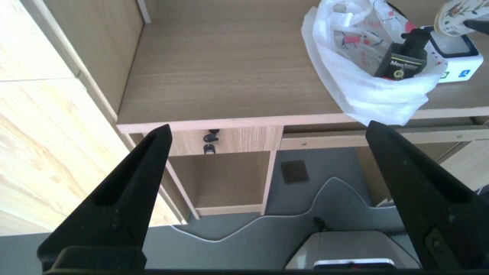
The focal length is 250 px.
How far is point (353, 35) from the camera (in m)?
0.586
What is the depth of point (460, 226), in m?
0.073
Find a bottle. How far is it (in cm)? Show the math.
Location: (403, 63)
Endpoints: (390, 47), (424, 67)
Size in the image = sqrt((424 - 390)^2 + (67 - 47)^2) = 39 px
Actual size ≈ 6.4 cm
Distance from the camera = focal length * actual size / size in the image = 250 * 6.4 / 39 = 41.0 cm
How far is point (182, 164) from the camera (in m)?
0.775
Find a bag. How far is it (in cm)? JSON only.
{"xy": [352, 27], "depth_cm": 58.9}
